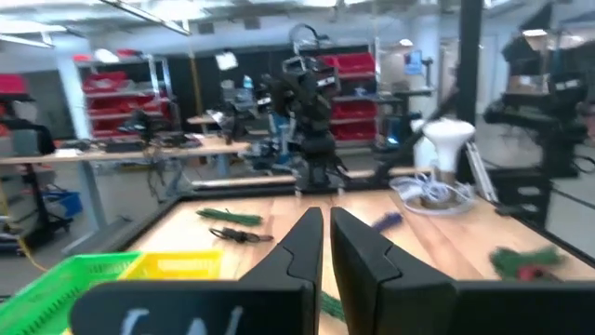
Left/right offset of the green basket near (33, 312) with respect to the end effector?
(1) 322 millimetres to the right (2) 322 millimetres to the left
(2) 322 millimetres to the left
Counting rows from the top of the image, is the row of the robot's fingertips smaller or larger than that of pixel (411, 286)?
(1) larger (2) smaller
(2) smaller
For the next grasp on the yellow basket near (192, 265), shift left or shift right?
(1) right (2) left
(2) left
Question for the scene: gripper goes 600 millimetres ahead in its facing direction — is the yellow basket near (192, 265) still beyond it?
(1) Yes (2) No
(2) No
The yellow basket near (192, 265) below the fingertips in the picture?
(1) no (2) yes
(2) yes
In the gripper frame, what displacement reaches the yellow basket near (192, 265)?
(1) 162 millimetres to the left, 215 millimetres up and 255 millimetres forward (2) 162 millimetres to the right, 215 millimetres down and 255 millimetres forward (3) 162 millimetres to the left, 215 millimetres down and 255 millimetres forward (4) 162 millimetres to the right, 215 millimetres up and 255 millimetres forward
(3) 162 millimetres to the left, 215 millimetres down and 255 millimetres forward
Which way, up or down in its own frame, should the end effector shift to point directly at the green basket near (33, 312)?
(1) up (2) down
(2) down
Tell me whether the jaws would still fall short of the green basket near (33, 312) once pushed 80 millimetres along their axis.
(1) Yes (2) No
(1) Yes
